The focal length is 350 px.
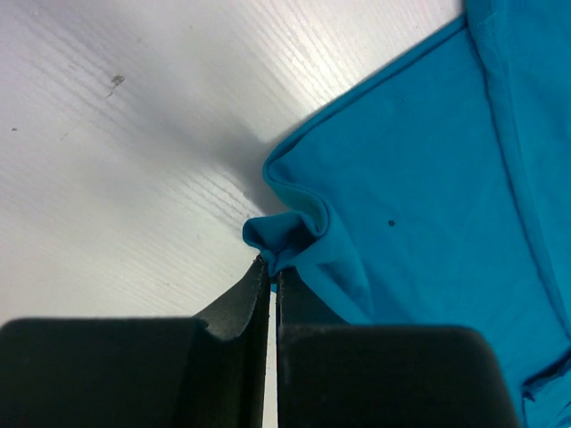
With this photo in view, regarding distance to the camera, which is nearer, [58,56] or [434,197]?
[58,56]

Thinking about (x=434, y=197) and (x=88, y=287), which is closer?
(x=88, y=287)

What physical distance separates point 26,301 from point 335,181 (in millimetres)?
180

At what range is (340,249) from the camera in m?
0.173

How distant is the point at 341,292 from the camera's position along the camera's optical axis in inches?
7.58

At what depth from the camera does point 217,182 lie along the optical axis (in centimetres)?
17.6

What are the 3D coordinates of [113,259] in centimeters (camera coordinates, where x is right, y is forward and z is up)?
(-9.5, 18.5, -2.3)

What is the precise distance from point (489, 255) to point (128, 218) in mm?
244

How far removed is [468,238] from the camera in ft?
0.787

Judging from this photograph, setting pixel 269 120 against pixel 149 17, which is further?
pixel 269 120

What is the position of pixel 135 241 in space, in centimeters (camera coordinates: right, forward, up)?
(-8.2, 18.2, -1.3)

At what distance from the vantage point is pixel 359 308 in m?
0.212

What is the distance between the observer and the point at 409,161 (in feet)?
0.643

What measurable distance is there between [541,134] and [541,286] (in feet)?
0.508

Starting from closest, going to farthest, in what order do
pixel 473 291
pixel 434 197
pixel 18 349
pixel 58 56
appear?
pixel 18 349
pixel 58 56
pixel 434 197
pixel 473 291

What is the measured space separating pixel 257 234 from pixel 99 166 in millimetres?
79

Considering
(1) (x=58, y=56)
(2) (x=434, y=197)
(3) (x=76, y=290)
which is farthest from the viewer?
(2) (x=434, y=197)

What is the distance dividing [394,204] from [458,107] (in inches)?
2.48

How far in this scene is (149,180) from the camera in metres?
0.167

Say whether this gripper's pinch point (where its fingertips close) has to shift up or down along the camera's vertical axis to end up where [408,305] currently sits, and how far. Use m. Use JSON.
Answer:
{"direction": "down", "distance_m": 0.042}

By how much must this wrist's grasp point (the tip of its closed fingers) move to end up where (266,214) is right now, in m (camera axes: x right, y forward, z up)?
(-0.006, 0.045, 0.026)

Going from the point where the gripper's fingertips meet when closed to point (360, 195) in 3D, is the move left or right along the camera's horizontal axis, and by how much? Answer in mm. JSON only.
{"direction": "right", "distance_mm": 48}

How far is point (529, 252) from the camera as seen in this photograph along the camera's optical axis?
0.266 metres

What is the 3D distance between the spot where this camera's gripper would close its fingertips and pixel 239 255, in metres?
0.059

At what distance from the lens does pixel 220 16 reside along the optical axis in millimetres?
139

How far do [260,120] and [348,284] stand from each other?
10.0 cm

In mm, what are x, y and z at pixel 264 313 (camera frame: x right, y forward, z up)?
(-7, 86, -24)
